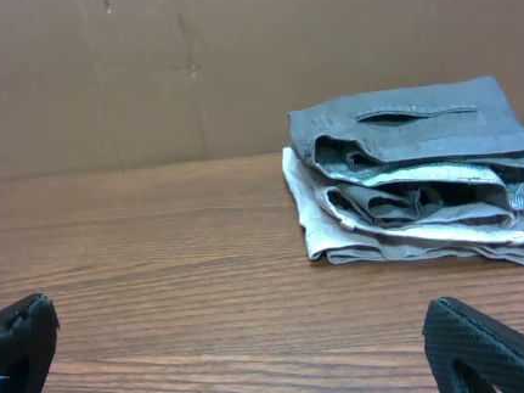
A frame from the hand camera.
From the fingertips, the distance to the grey cloth near [371, 133] comes to 36 centimetres.
